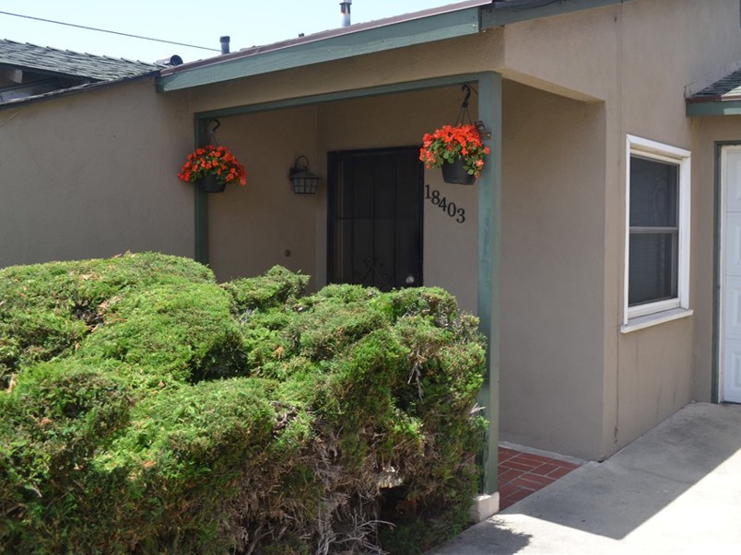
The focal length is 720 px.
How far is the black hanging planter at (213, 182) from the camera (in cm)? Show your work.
Edge pixels: (197, 184), (226, 184)
True size ≈ 23.4 cm
Apparent size = 226 - 197 = 29 px
Depth = focal length * true size / apparent size = 720 * 23.4 / 29 = 581.0 cm
